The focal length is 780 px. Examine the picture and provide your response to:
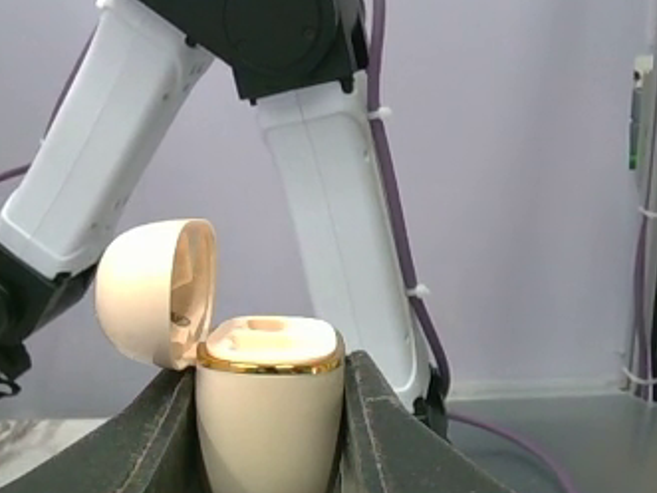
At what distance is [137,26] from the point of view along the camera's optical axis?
1.363 feet

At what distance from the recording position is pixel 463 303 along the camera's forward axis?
30.58 inches

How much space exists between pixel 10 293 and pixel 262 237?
0.312 m

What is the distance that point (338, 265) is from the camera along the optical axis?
0.432 metres

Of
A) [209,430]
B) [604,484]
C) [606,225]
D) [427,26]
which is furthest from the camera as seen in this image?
[606,225]

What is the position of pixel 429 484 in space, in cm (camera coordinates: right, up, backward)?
(1.1, -2.5, -8.1)

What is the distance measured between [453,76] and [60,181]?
0.393 metres

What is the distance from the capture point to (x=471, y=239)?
2.489ft

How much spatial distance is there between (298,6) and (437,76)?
14.03 inches

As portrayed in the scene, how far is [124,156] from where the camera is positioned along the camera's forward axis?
17.61 inches

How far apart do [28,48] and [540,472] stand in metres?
0.589

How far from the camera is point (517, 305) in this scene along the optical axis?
776 millimetres

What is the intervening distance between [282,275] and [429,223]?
15.2 cm

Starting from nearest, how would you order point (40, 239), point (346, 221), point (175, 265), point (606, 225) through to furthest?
point (175, 265) → point (346, 221) → point (40, 239) → point (606, 225)

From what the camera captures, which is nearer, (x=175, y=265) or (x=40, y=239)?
(x=175, y=265)

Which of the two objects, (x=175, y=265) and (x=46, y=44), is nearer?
(x=175, y=265)

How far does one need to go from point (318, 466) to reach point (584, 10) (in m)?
0.688

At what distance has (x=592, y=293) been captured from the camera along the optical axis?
0.771m

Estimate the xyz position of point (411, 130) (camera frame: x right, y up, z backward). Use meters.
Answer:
(0.077, 0.107, -0.730)

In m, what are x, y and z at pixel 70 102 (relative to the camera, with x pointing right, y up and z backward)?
(-0.147, 0.082, -0.442)

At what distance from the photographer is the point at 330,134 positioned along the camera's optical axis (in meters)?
0.409

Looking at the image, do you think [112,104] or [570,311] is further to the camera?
[570,311]

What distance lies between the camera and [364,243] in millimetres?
426
